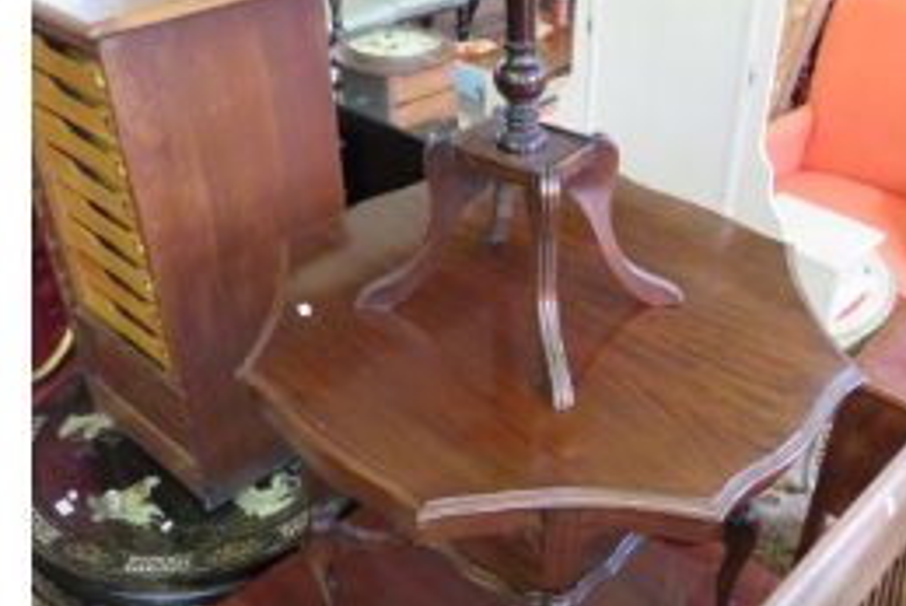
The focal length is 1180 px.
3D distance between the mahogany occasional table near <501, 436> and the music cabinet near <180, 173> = 0.74 m
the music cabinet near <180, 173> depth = 1.68 m
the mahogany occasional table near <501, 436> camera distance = 1.20 m
